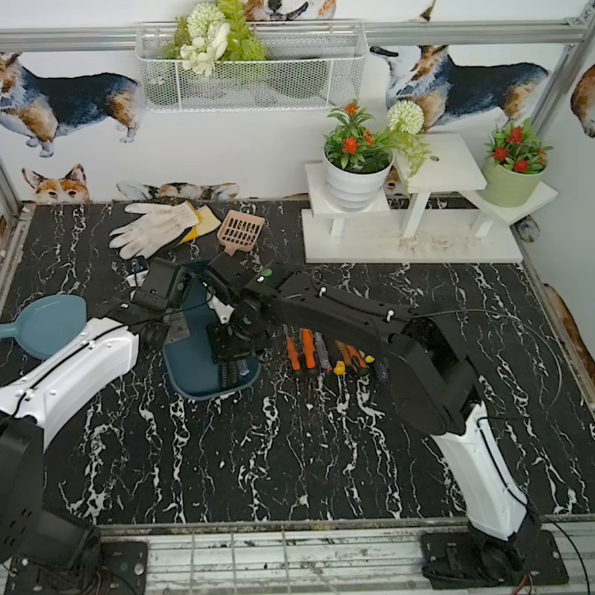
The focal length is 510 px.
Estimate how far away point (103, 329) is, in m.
0.597
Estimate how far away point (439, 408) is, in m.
0.551
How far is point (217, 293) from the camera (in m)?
0.785
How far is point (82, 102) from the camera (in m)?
1.066
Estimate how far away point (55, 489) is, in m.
0.830
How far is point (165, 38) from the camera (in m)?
0.925
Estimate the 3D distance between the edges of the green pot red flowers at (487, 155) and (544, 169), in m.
0.098
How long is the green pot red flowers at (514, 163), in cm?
16.5
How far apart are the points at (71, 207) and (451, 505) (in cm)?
99.1
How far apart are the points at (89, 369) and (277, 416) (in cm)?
46.1
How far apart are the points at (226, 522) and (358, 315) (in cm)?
43.0
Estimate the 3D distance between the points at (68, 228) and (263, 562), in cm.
79.8
